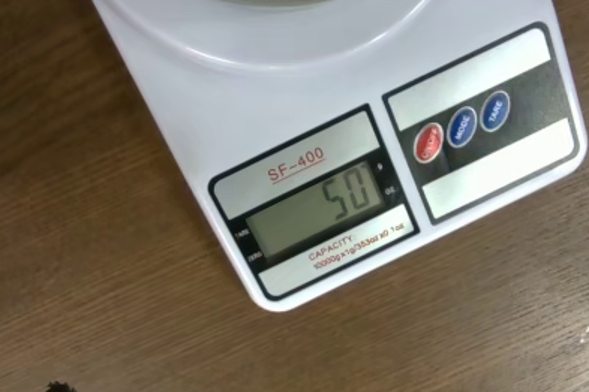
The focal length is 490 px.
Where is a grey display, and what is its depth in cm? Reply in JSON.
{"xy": [339, 201], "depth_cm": 19.0}
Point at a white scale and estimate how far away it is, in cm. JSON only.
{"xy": [366, 108], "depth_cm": 18.1}
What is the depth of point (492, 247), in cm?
21.8
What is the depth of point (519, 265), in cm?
22.0
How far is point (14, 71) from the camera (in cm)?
19.0
